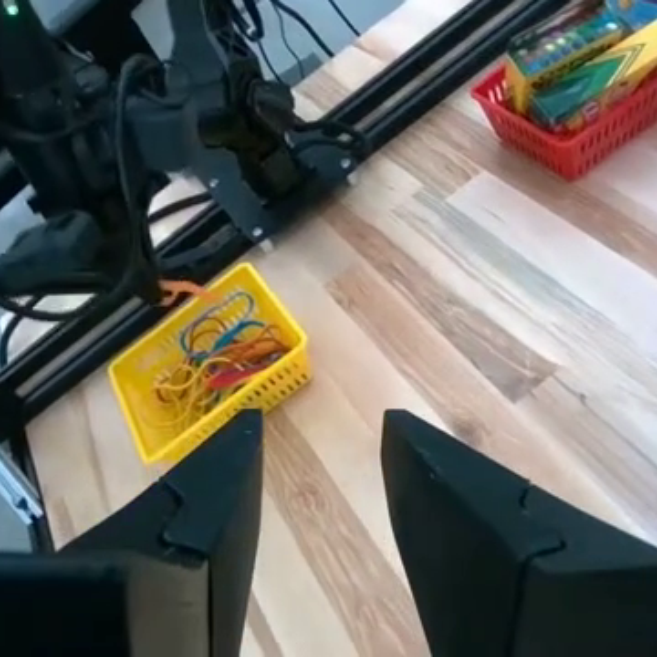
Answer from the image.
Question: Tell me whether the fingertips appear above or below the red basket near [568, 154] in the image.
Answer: Below.

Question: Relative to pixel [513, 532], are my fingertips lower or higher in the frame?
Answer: Higher.

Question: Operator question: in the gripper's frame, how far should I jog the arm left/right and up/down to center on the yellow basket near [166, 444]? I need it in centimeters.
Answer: Left by 9 centimeters and down by 20 centimeters.

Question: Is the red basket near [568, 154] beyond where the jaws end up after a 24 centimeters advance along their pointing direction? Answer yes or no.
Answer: Yes.

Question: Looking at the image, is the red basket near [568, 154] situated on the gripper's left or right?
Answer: Right.

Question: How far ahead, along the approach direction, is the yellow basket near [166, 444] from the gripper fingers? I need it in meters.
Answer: Roughly 0.33 meters.

